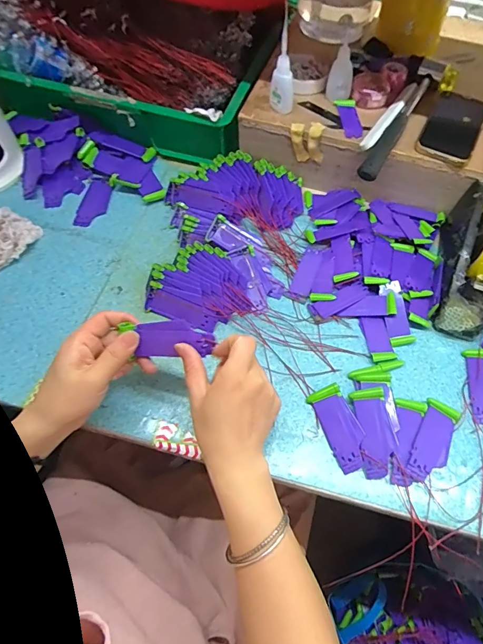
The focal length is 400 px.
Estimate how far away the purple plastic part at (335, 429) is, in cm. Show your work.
Endpoints: (321, 388), (361, 468)
True size ~ 9.5 cm
Apparent size = sqrt((361 - 321)**2 + (468 - 388)**2) = 89 px
Depth = focal length * true size / apparent size = 400 * 9.5 / 89 = 42.7 cm
